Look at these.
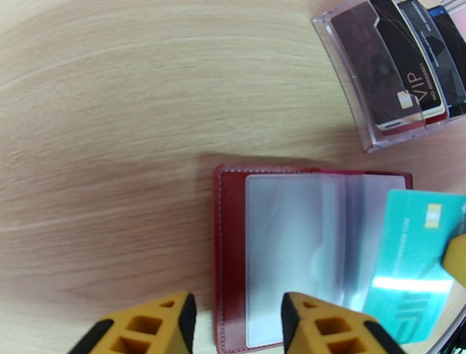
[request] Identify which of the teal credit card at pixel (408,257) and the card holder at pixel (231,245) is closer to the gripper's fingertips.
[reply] The card holder
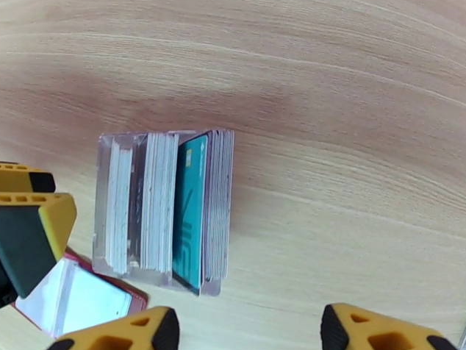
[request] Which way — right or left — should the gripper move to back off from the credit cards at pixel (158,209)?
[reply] Right
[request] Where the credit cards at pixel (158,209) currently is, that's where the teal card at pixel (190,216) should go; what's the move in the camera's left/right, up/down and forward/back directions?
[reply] Left 0.020 m, up 0.003 m and forward 0.004 m
